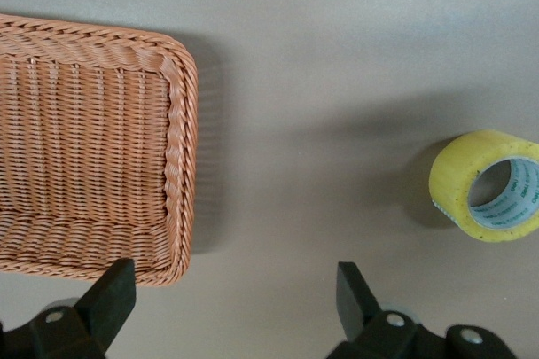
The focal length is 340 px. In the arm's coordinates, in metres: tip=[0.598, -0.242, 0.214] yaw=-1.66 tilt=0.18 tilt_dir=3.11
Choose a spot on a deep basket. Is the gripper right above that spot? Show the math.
Deep basket: at (78, 164)
Where the gripper would land: (246, 155)
Offset right in the image ≈ -0.181 m
Offset up in the image ≈ -0.005 m
Image right, in the arm's axes = (cos(yaw), sin(yaw)) = (cos(-1.66), sin(-1.66)) = (-0.089, -0.996)
Image up, in the arm's axes = (-sin(yaw), cos(yaw)) = (0.996, -0.089)
Move = offset right × image right + offset up × image up = -0.181 × (-0.089, -0.996) + (-0.005) × (0.996, -0.089) = (0.011, 0.181) m
Goal = tip + move = (0.598, -0.242) + (0.011, 0.181) = (0.609, -0.061) m
Length of the move = √(0.011² + 0.181²) = 0.181 m
Lined up (within 0.02 m)? 0.181 ≥ 0.02, so no
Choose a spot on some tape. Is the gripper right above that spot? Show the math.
Tape: at (488, 186)
Where the gripper would land: (246, 155)
Offset right in the image ≈ 0.278 m
Offset up in the image ≈ -0.045 m
Image right, in the arm's axes = (cos(yaw), sin(yaw)) = (cos(-1.66), sin(-1.66)) = (-0.089, -0.996)
Image up, in the arm's axes = (-sin(yaw), cos(yaw)) = (0.996, -0.089)
Move = offset right × image right + offset up × image up = 0.278 × (-0.089, -0.996) + (-0.045) × (0.996, -0.089) = (-0.070, -0.273) m
Goal = tip + move = (0.598, -0.242) + (-0.070, -0.273) = (0.528, -0.515) m
Length of the move = √((-0.070)² + (-0.273)²) = 0.282 m
Lined up (within 0.02 m)? 0.282 ≥ 0.02, so no
